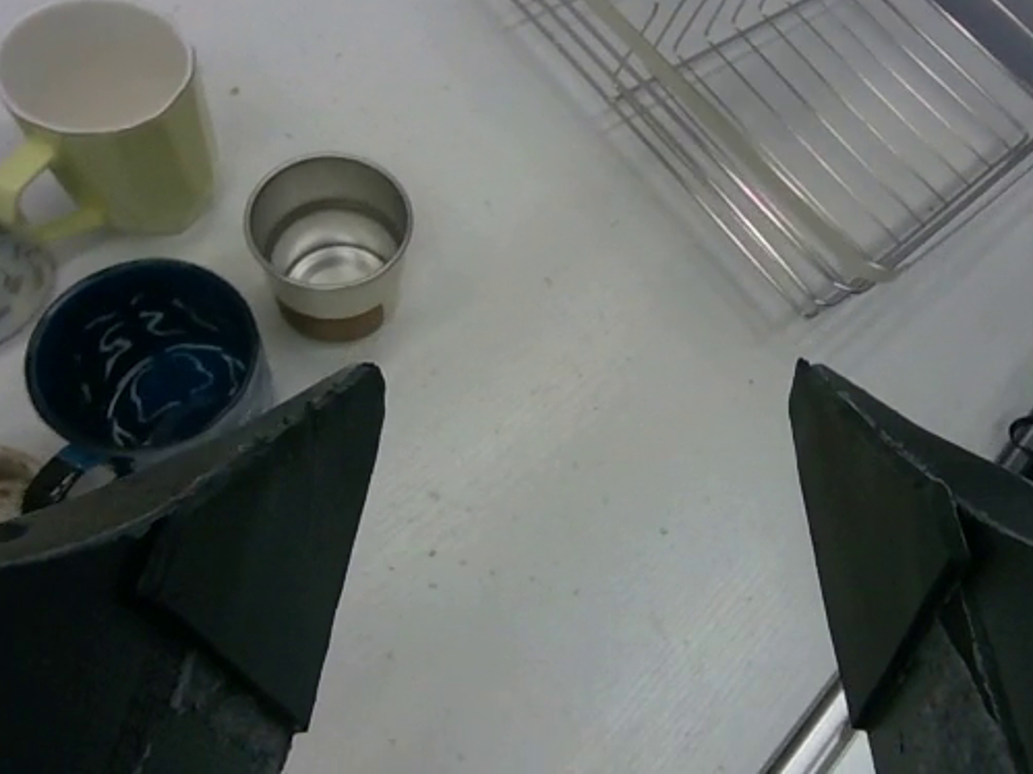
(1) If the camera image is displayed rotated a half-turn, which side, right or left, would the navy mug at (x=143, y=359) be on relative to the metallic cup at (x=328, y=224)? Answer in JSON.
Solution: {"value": "right"}
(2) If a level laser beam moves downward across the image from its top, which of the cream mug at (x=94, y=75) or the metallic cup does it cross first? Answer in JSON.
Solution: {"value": "the cream mug"}
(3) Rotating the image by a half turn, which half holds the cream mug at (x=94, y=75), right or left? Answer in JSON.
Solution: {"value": "right"}
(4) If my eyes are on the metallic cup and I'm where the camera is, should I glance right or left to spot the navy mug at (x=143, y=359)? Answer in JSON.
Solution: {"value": "left"}
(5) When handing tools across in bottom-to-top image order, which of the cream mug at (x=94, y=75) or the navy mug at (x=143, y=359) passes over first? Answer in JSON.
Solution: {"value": "the navy mug"}
